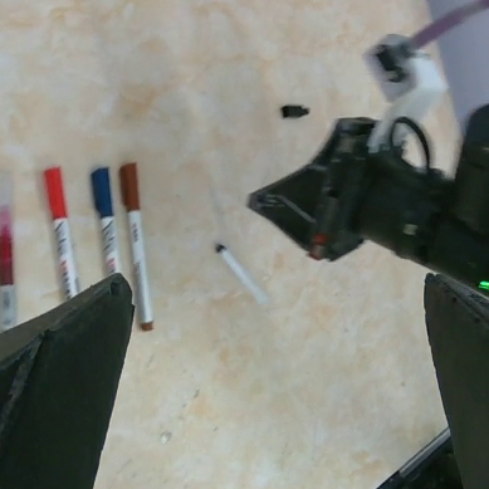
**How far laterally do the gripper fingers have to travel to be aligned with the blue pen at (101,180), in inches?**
About 5.7 in to the left.

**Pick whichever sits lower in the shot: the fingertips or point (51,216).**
In the shot, the fingertips appear lower than point (51,216).

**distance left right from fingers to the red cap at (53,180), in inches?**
For the red cap at (53,180): 6.8 in to the left.

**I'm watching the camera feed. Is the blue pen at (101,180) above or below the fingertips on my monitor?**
In the camera image, the blue pen at (101,180) is above the fingertips.

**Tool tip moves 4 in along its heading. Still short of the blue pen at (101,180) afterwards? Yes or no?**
yes

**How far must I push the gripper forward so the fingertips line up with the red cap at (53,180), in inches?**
I'd say 7.1 in.

